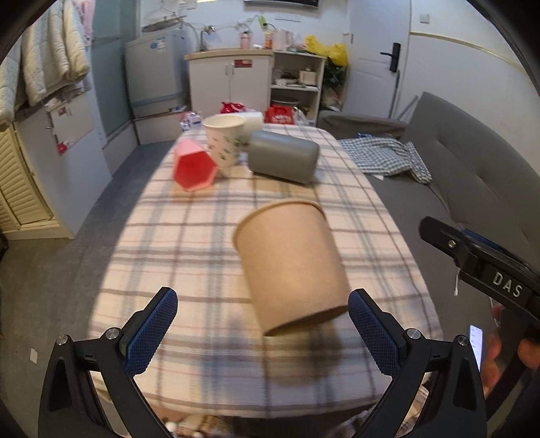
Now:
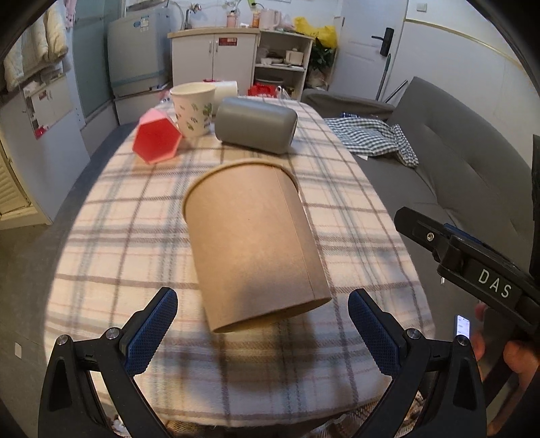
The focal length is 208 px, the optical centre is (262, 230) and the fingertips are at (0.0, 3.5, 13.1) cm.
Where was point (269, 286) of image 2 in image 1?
[309, 297]
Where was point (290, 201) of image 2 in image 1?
[323, 231]
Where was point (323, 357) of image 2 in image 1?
[346, 356]
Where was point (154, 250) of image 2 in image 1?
[201, 270]
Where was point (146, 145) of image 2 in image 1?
[185, 175]
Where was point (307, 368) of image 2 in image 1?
[334, 365]
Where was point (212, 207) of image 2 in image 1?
[263, 238]
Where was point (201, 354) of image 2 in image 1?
[246, 356]
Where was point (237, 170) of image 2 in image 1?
[282, 208]
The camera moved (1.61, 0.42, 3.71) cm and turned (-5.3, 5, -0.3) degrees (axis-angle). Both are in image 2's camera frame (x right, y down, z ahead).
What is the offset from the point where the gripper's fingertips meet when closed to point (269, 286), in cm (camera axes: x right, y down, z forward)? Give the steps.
In image 1: (309, 297)
Lens distortion: too large to triangulate
Depth by eye ~ 9.0 cm
Right of the camera = (x - centre x) * depth / focal length = (269 - 262) * 9.0 / 208 = 0.3 cm
Down from the camera = (y - centre y) * depth / focal length = (286 - 230) * 9.0 / 208 = 2.4 cm
Offset = (right, down, depth) - fingertips = (0.3, 2.4, 9.0) - (0.0, 3.5, 13.1) = (0.3, -1.1, -4.1) cm
Between the fingers? no
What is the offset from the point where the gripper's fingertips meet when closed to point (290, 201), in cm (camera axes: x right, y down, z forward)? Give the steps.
In image 1: (323, 231)
Lens distortion: small
Corrected for the turn = (323, 231) rotated by (5.3, -5, 0.3) degrees = (304, 212)
Shift in x = 304 - 290 = 14 px
Pixels from centre = 304 - 262 = 42 px
Depth = (focal length * move right - pixels from centre * move ahead) / shift = (208 * 1.61 - 42 * 3.71) / 14 = (334.88 - 155.82) / 14 = 179.06 / 14 = 12.8 cm
Right of the camera = (x - centre x) * depth / focal length = (290 - 262) * 12.8 / 208 = 1.7 cm
Down from the camera = (y - centre y) * depth / focal length = (201 - 230) * 12.8 / 208 = -1.8 cm
Offset = (right, down, depth) - fingertips = (1.7, -1.8, 12.8) - (0.0, 3.5, 13.1) = (1.7, -5.3, -0.3) cm
Between the fingers? no
